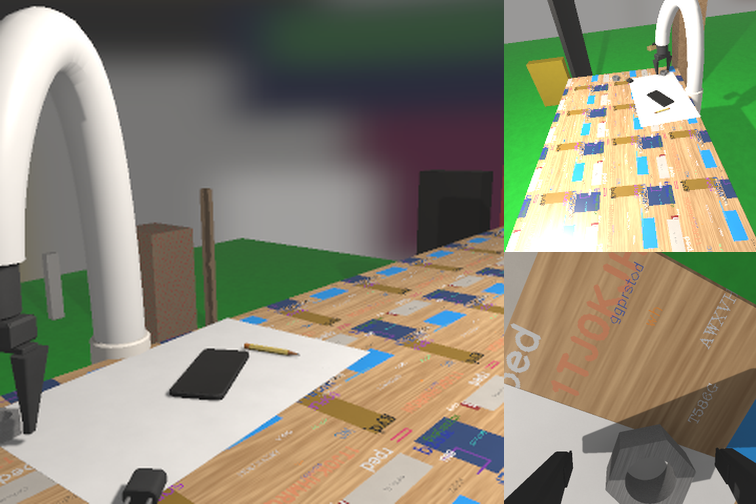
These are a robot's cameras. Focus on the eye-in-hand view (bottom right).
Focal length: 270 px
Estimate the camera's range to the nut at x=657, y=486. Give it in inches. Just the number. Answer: 5.6
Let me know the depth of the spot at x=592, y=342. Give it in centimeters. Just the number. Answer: 13.5
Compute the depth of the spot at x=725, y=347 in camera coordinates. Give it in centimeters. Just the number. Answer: 13.9
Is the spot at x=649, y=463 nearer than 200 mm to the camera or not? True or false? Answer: True
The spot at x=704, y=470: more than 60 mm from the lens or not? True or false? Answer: True
